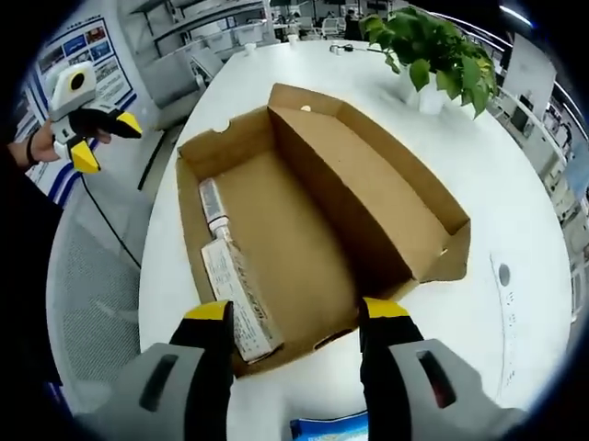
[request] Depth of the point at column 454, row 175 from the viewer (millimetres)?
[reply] roughly 267 mm
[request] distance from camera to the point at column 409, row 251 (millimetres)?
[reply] roughly 137 mm
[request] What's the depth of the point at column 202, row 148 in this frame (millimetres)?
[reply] roughly 255 mm
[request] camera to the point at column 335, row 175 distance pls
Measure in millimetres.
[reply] roughly 177 mm
